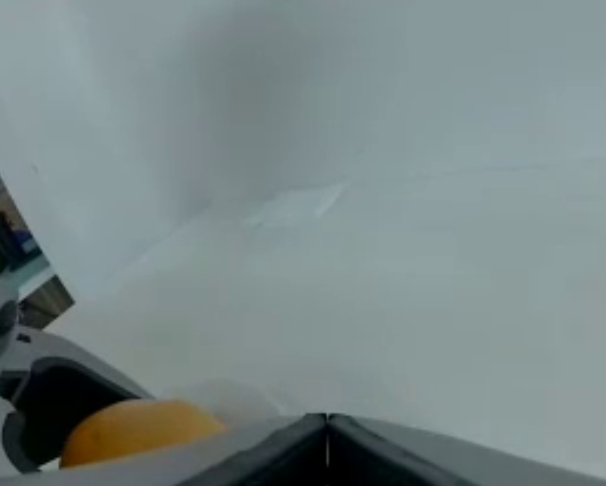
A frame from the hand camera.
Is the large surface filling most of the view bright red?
No, it's pale grey-white.
What's the distance to the spot at (132,430) from the camera position? I need it in centimetres.
14.8
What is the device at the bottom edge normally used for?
It's a gripper, normally used for grasping and moving objects.
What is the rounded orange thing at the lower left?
It's a smooth, rounded orange object, partly hidden by the gripper, and it's unclear exactly what it is.
